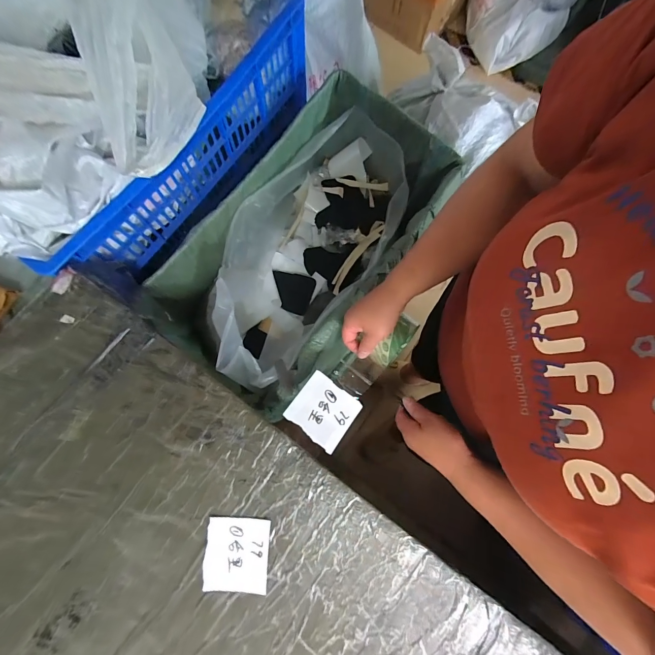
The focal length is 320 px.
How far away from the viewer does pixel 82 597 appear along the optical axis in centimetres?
42.1

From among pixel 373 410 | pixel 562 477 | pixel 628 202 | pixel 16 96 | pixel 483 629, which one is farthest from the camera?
pixel 373 410

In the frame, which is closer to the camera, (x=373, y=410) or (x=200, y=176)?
(x=200, y=176)

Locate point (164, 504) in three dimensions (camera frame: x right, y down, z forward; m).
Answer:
(-0.224, 0.244, 0.442)

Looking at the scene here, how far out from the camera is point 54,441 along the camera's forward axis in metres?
0.449

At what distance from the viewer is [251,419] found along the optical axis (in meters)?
0.461

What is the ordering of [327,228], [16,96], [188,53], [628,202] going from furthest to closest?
1. [327,228]
2. [188,53]
3. [16,96]
4. [628,202]

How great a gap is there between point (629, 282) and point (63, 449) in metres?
0.628

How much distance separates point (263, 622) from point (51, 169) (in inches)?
25.70

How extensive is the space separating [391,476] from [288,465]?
0.744 meters

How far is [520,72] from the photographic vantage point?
150.8 cm

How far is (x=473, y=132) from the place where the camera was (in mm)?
793

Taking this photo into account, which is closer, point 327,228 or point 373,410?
point 327,228

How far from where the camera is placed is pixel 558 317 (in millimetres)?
205

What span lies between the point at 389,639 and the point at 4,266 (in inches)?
31.51

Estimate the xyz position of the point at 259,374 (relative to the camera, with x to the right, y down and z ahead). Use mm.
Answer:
(-120, 83, 562)

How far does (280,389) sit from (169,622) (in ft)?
1.094

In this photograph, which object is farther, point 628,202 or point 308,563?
point 308,563

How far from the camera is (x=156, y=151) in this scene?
0.403m

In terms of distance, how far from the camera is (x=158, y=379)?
1.541 ft

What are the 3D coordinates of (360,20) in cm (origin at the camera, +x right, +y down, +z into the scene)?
(9.1, -83.5, 87.3)

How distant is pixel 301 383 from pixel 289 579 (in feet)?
0.909

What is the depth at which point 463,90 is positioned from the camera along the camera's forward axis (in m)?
0.842
